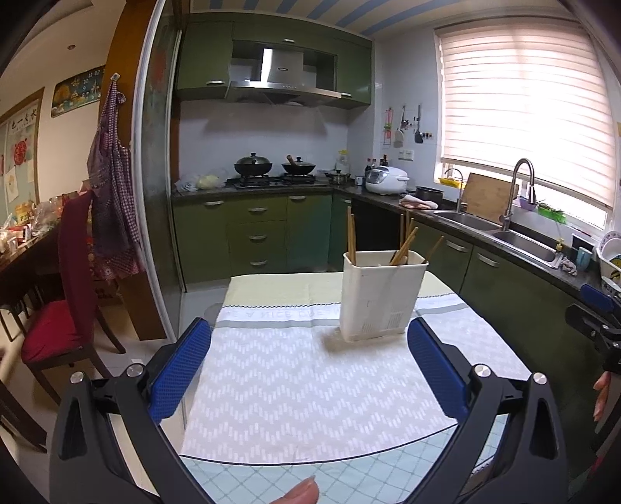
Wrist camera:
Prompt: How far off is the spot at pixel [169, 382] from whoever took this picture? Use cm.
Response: The spot at pixel [169, 382] is at a depth of 6.8 centimetres.

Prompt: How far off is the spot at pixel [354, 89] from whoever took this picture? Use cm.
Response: The spot at pixel [354, 89] is at a depth of 181.1 centimetres.

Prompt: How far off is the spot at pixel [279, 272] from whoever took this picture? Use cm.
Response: The spot at pixel [279, 272] is at a depth of 206.1 centimetres.

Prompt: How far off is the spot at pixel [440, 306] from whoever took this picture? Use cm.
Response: The spot at pixel [440, 306] is at a depth of 52.2 centimetres.

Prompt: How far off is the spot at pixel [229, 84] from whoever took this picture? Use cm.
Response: The spot at pixel [229, 84] is at a depth of 140.9 centimetres.

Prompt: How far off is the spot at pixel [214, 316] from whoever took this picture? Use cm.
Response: The spot at pixel [214, 316] is at a depth of 129.6 centimetres.

